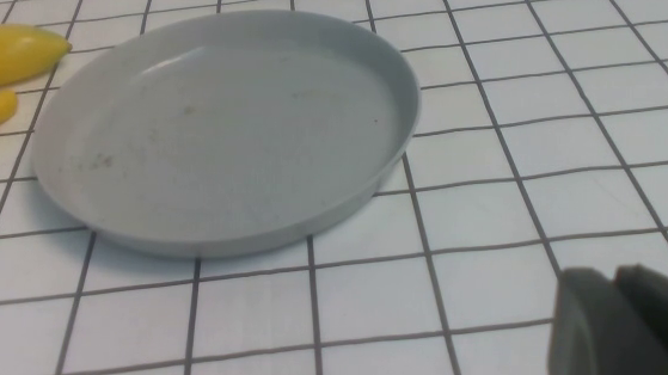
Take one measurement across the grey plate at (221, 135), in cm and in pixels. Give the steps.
Physical size ≈ 18.3 cm
Edge pixels: (32, 156), (417, 113)
Size in the image = √((417 - 32)² + (156 - 113)²) = 387 px
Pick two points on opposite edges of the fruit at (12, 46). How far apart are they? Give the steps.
Physical size ≈ 3.3 cm
Edge pixels: (11, 24), (14, 81)
Size in the image = √((14 - 11)² + (81 - 24)²) = 57 px
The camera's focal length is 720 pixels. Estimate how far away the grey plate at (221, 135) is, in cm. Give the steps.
Depth = focal length × physical size / size in the image = 720 × 18.3 / 387 = 34.0 cm
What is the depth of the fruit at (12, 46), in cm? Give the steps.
Depth = focal length × physical size / size in the image = 720 × 3.3 / 57 = 41.7 cm
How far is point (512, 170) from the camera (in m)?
0.336
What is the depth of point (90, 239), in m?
0.321
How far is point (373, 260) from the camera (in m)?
0.299
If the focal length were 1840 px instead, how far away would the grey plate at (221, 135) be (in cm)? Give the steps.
Depth = focal length × physical size / size in the image = 1840 × 18.3 / 387 = 87.0 cm
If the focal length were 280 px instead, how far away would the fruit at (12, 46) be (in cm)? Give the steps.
Depth = focal length × physical size / size in the image = 280 × 3.3 / 57 = 16.2 cm
